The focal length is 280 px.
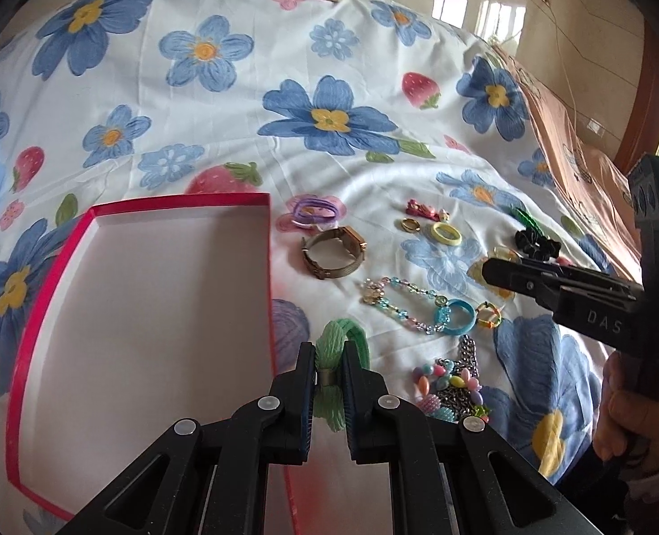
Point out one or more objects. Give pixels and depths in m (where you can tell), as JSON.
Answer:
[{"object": "blue ring", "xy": [455, 323]}, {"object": "purple hair tie", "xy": [314, 209]}, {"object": "bead bracelet", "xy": [404, 304]}, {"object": "green hair tie", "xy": [338, 331]}, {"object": "red box", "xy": [46, 304]}, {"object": "watch", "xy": [333, 252], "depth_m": 0.270}]

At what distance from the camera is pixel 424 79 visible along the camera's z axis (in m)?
0.556

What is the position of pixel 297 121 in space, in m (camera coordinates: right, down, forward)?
(-0.062, -0.286, 0.483)

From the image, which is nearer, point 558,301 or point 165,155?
point 558,301

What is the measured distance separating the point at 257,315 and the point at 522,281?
18.4 cm

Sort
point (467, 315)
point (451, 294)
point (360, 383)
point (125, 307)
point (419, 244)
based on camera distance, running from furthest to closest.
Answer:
point (419, 244) > point (451, 294) > point (467, 315) > point (125, 307) > point (360, 383)

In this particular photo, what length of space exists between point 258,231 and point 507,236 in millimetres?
325

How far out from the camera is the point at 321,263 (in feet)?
0.848

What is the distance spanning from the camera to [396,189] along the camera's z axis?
14.19 inches

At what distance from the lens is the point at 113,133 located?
1.120 feet

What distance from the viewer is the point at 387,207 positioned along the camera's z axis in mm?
333

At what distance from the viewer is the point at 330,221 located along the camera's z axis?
29.2 cm

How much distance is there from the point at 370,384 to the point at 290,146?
0.415 metres

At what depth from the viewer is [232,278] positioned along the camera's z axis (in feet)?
0.705

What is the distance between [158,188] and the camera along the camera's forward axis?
13.03 inches

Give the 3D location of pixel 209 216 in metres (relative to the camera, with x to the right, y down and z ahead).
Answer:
(-0.122, -0.053, 0.260)

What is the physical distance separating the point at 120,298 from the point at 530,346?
365 millimetres

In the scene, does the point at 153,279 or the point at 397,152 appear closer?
the point at 153,279
